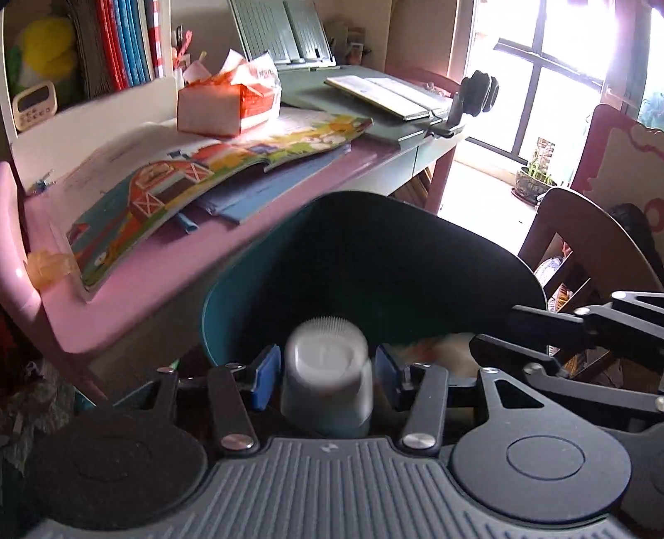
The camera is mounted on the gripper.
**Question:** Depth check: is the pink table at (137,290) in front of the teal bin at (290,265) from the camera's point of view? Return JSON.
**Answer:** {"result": true}

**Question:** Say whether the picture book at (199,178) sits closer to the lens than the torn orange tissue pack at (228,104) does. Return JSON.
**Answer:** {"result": true}

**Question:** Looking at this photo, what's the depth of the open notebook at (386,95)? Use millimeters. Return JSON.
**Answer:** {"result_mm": 482}

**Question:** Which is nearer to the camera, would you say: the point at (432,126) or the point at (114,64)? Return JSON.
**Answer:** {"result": "point at (114,64)"}

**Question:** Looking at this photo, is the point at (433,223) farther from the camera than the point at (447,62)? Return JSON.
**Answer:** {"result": false}

